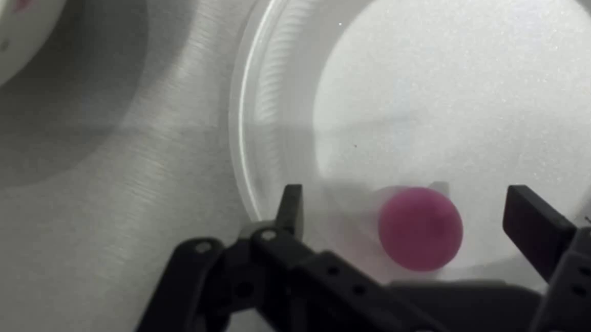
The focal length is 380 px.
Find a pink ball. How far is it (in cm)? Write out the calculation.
Pixel: (420, 230)
Edges: (415, 186), (424, 272)
Size in the image = sqrt((424 - 415)^2 + (272 - 186)^2) = 86 px
Physical size: about 4.4 cm
Depth = focal length * physical size / size in the image = 380 * 4.4 / 86 = 19.4 cm
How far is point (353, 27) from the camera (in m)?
0.185
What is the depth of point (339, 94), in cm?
19.4
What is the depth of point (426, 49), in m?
0.190
